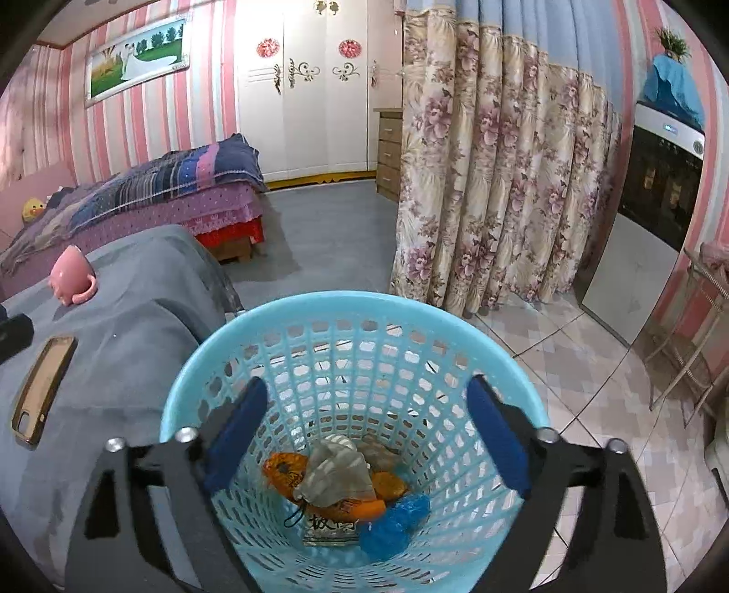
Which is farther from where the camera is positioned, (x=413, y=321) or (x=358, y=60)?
(x=358, y=60)

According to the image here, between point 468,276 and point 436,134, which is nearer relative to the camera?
point 436,134

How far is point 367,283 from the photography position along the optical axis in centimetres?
118.9

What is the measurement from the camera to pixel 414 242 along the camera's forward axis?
72.9 cm

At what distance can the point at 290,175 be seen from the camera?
2.384 meters

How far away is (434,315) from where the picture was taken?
244 mm

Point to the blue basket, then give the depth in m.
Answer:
(192,396), 0.154 m

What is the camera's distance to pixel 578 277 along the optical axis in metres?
1.237

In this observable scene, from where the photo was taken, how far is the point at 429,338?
0.825 feet

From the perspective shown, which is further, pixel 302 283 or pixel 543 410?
pixel 302 283

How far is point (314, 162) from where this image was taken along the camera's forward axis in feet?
7.885

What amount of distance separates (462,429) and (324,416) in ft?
0.529

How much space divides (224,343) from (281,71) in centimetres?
263.0

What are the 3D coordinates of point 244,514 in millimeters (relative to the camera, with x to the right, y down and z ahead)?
(-93, 166, 154)

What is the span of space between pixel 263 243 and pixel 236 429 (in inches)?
60.86

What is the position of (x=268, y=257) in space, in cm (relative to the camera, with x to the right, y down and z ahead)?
(-48.9, -21.2, 135.7)

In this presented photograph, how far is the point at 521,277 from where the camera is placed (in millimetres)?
956

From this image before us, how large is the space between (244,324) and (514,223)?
0.821m
